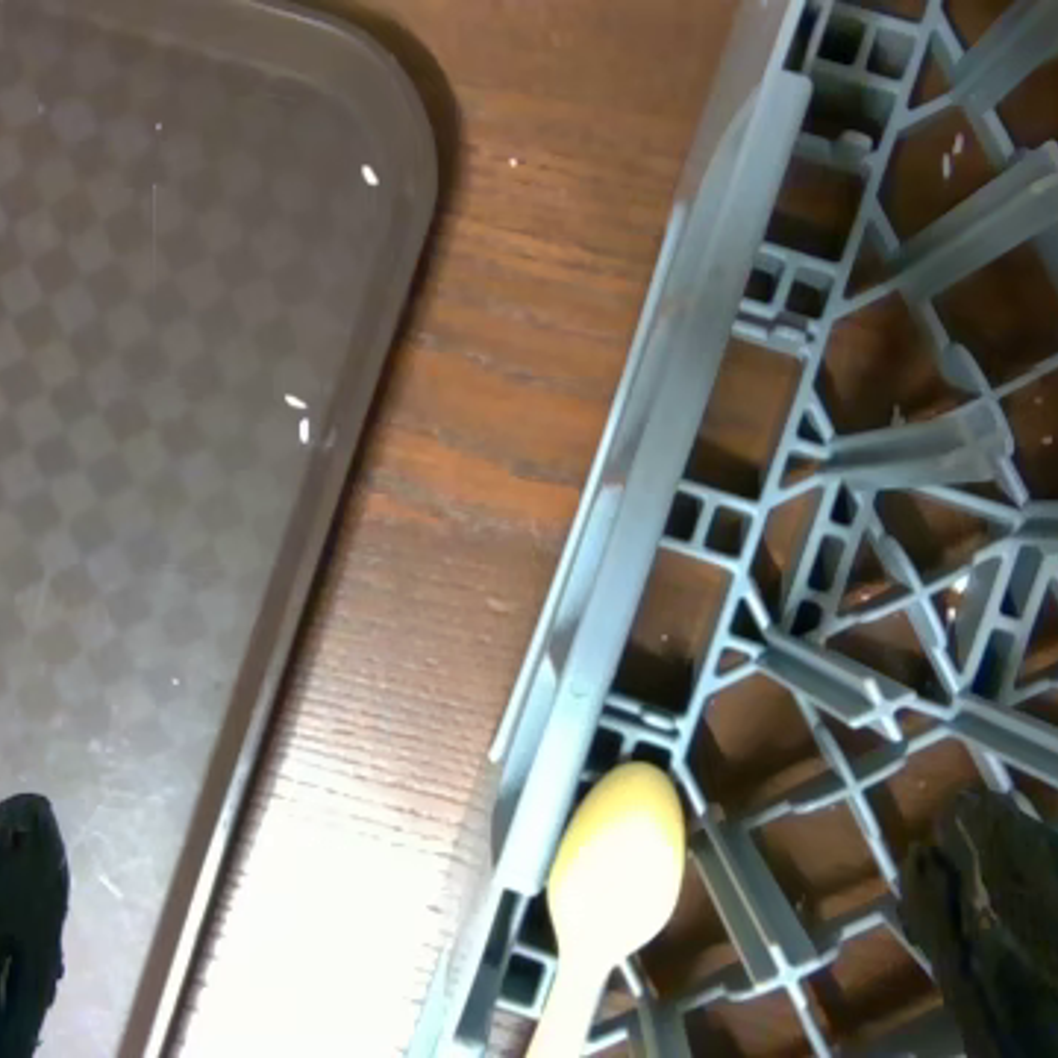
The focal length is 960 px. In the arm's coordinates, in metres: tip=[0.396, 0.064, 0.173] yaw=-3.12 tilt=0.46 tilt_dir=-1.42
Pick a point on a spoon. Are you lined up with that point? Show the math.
Spoon: pixel (618, 862)
Where the gripper would land: (518, 669)
Gap right in the image: about 0.026 m
Gap up in the image: about -0.047 m
Image right, in the arm's axes = (cos(yaw), sin(yaw)) = (cos(-3.12), sin(-3.12)) = (-1.000, -0.022)
Image up, in the arm's axes = (-sin(yaw), cos(yaw)) = (0.022, -1.000)
Move = gap right * image right + gap up * image up = 0.026 * (-1.000, -0.022) + (-0.047) * (0.022, -1.000) = (-0.027, 0.046) m
Goal = tip + move = (0.396, 0.064) + (-0.027, 0.046) = (0.369, 0.110) m
Distance to move = sqrt((-0.027)^2 + 0.046^2) = 0.053 m
Lined up (within 0.02 m)? 0.053 >= 0.02, so no
